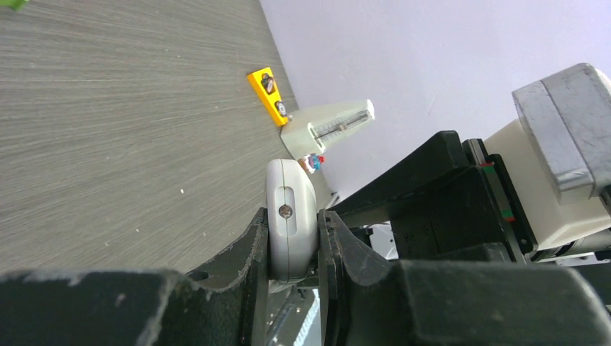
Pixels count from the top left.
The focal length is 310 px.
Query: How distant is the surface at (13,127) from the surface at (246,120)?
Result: 35.8cm
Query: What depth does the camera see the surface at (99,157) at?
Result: 30.2cm
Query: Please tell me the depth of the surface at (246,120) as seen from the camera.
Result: 57.6cm
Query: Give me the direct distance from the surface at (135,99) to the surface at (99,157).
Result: 9.1cm
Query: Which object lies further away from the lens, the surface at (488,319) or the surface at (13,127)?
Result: The surface at (13,127)
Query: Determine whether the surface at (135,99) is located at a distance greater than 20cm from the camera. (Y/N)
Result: Y
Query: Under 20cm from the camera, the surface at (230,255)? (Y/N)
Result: Y
